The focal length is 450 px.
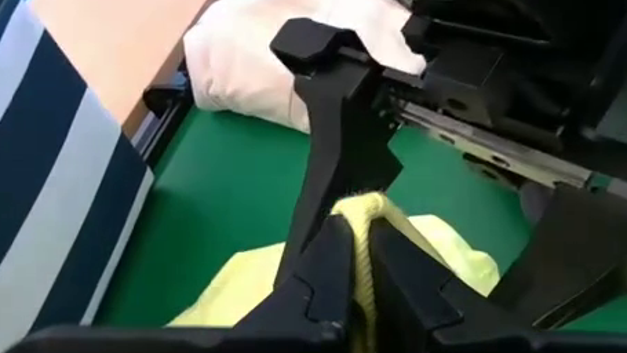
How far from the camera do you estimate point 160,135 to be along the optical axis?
593 mm

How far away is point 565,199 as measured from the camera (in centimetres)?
10.9

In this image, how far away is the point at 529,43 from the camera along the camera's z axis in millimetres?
118

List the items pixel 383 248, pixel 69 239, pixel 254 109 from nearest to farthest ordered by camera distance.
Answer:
pixel 383 248 → pixel 69 239 → pixel 254 109

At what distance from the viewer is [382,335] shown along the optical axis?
3.26 inches

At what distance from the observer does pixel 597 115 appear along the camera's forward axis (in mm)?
131

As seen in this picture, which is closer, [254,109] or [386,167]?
[386,167]

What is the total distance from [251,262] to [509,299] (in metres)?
0.296

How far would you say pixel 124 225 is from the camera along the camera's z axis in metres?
0.486

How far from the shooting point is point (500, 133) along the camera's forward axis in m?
0.139

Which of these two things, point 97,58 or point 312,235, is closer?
point 312,235

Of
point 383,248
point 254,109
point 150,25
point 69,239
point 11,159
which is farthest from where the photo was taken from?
point 150,25

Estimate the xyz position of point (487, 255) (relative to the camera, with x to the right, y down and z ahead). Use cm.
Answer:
(13.0, 5.9, 33.9)

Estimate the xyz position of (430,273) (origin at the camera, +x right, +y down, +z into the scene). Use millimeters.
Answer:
(20, 16, 76)

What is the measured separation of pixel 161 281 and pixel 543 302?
0.423m

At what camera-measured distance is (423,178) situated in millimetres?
421

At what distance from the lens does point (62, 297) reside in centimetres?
40.3

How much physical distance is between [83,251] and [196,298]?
11.7 cm

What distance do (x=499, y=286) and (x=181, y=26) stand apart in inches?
29.01

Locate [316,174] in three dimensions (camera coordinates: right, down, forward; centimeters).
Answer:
(0.1, -0.1, 16.1)

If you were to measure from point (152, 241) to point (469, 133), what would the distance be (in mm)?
437

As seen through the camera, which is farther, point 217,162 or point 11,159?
point 217,162

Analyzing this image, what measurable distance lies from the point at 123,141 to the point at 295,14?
0.765ft
